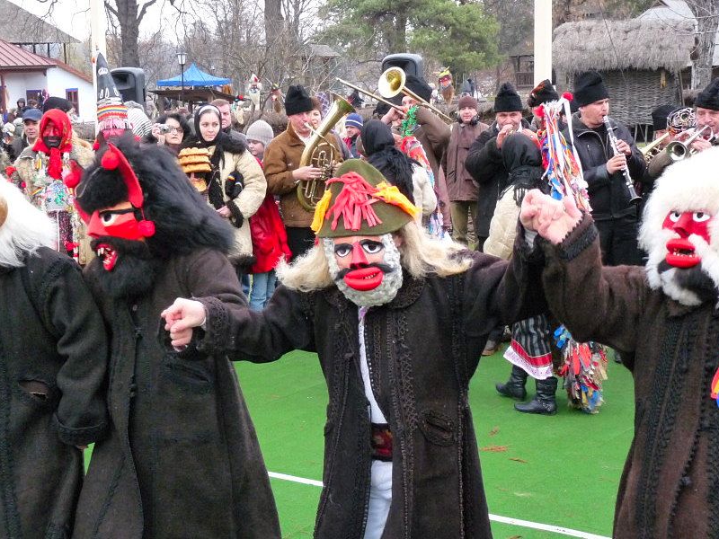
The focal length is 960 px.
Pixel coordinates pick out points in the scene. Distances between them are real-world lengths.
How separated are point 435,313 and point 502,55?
28.8 m

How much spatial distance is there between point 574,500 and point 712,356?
235cm

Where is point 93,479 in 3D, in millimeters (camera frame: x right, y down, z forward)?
(-1036, 816, 3722)

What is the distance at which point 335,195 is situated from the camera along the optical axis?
136 inches

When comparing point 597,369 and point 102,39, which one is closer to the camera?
point 597,369

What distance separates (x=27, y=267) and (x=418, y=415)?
1.69m

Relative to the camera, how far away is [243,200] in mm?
8163

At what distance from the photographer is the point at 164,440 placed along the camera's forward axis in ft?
12.1

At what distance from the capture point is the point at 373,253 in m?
3.36

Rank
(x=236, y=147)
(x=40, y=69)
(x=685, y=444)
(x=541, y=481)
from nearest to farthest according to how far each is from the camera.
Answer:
(x=685, y=444)
(x=541, y=481)
(x=236, y=147)
(x=40, y=69)

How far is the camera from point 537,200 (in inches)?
115

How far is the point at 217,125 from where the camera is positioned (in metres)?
8.16

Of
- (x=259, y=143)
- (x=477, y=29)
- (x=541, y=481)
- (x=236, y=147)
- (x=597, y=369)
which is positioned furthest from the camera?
(x=477, y=29)

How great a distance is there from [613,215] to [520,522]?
2960 millimetres

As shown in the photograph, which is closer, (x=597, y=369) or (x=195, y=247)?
(x=195, y=247)

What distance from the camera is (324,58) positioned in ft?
85.5

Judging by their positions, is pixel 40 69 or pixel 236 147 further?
pixel 40 69

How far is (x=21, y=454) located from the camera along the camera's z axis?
3765 mm

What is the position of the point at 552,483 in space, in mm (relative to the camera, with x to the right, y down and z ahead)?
(1061, 1181, 5344)

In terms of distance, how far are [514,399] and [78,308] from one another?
3.90m

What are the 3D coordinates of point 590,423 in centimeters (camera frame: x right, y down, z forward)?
(151, 101, 633)

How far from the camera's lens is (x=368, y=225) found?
132 inches

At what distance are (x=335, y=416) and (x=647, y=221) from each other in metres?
1.26
